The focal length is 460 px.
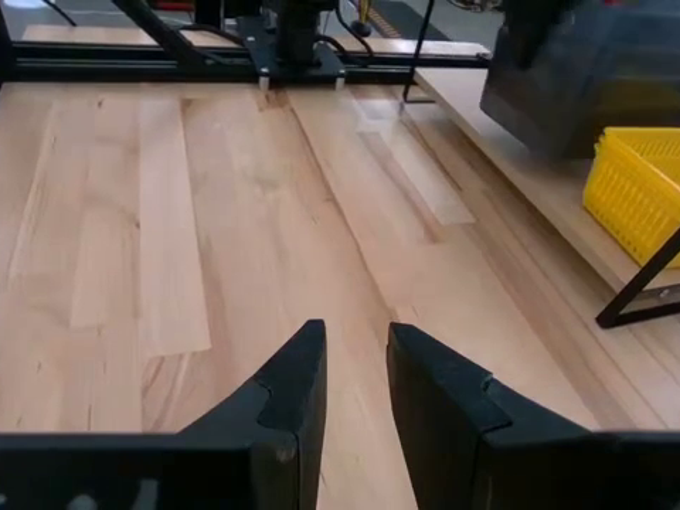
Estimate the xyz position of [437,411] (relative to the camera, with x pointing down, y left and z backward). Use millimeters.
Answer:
(26, -16, -77)

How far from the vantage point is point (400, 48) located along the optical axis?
727mm

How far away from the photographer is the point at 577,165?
1.609ft

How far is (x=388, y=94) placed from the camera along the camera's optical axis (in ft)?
2.15

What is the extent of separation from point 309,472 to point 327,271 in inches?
12.22

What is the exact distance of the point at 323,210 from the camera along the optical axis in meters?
0.44

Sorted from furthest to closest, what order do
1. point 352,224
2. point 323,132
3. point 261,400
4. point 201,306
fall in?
point 323,132
point 352,224
point 201,306
point 261,400

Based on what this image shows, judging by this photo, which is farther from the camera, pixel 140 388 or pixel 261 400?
pixel 140 388

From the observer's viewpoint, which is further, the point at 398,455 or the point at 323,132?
the point at 323,132

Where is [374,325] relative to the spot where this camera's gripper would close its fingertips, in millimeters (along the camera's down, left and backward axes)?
(34, -21, -243)

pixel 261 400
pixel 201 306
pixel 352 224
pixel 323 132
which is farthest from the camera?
pixel 323 132

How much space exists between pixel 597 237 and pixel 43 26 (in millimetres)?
740

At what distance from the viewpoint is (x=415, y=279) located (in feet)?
1.30

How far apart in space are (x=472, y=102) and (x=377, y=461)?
17.91 inches

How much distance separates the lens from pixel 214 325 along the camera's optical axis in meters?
0.33

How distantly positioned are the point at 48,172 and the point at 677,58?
56.2cm

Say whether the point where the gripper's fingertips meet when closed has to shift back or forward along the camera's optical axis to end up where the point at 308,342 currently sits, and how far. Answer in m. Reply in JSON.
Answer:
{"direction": "back", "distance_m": 0.019}

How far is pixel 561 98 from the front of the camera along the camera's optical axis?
0.40 metres

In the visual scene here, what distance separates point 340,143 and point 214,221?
20.1 cm

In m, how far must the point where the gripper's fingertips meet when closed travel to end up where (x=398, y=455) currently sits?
0.20

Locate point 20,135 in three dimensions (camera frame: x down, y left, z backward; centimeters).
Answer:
(-12.2, 32.4, -44.8)

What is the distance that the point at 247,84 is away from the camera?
0.61m

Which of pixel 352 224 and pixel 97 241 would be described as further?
pixel 352 224

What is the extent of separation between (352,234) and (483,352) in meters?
0.15

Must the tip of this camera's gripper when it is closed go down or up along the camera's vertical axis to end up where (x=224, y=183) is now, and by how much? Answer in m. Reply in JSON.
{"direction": "up", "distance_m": 0.089}

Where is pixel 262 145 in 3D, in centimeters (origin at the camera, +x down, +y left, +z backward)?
(-12.2, 8.6, -50.8)

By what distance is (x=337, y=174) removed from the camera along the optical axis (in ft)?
1.60
